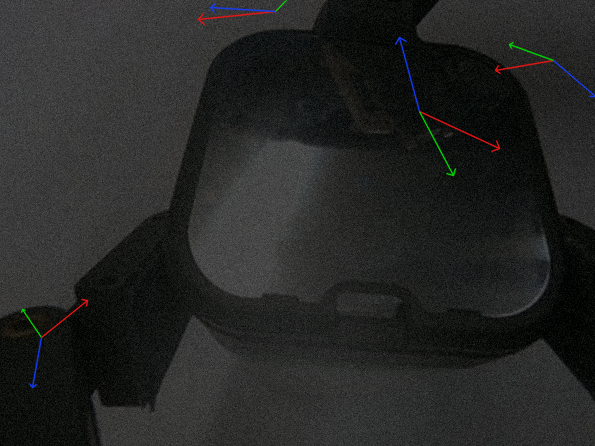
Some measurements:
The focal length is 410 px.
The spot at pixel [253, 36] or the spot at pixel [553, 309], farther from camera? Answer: the spot at pixel [253, 36]
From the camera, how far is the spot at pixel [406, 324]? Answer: 0.069 metres
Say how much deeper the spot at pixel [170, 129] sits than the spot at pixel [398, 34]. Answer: 0.094 metres
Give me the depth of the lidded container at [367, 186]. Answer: 0.079 metres
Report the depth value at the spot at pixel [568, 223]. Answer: 0.086 metres
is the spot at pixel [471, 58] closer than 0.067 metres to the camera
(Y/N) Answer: N
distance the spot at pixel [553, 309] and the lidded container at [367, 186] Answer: 0.040 metres
